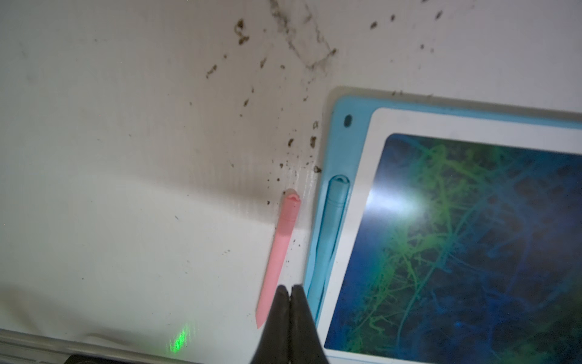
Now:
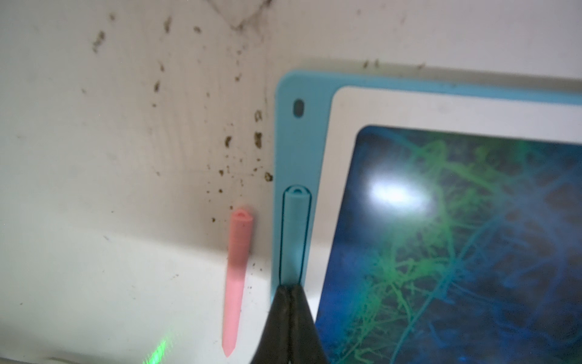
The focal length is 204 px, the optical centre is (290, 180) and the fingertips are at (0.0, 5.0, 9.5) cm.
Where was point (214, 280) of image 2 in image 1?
[259, 256]
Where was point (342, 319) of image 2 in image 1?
[362, 288]
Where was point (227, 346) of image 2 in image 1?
[260, 318]
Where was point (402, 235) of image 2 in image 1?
[413, 214]
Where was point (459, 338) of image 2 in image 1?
[455, 304]
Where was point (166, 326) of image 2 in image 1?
[208, 298]
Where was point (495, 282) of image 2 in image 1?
[481, 254]
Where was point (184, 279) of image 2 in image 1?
[234, 255]
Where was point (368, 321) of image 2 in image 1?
[383, 289]
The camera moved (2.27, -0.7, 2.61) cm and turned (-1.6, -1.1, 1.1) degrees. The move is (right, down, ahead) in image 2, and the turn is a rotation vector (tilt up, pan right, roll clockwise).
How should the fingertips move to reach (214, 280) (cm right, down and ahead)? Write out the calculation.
Match in image 1: (259, 256)
Lens distortion: small
Corrected for the turn = (259, 256) rotated by (1.6, 1.1, -1.1) degrees = (265, 250)
Parallax in x = 265 - 214 = 51 px
Pixels from centre = 265 - 290 = -25 px
Depth = (focal length * move right - pixels from centre * move ahead) / parallax = (204 * 2.27 - (-25) * 2.61) / 51 = (463.08 - (-65.25)) / 51 = 528.33 / 51 = 10.4 cm
Right of the camera ≈ -3.9 cm
Down from the camera ≈ 4.8 cm
Offset = (right, down, depth) - fingertips = (-3.9, 4.8, 10.4) - (0.0, 5.0, 9.5) = (-3.9, -0.2, 0.9) cm
If I closed now, would that point be between the fingertips? maybe
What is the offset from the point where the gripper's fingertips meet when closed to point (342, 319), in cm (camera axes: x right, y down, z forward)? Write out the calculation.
Match in image 1: (362, 288)
Lens distortion: small
Corrected for the turn = (362, 288) rotated by (1.6, 1.1, -1.1) degrees = (367, 280)
Parallax in y = 280 - 319 = -39 px
Pixels from centre = 280 - 180 = 100 px
Depth = (focal length * move down - pixels from centre * move ahead) / parallax = (204 * (-0.7) - 100 * 2.61) / (-39) = (-142.8 - 261) / (-39) = -403.8 / (-39) = 10.4 cm
Right of the camera ≈ 2.7 cm
Down from the camera ≈ 6.6 cm
Offset = (right, down, depth) - fingertips = (2.7, 6.6, 10.4) - (0.0, 5.0, 9.5) = (2.7, 1.6, 0.9) cm
If I closed now, would that point be between the fingertips? no
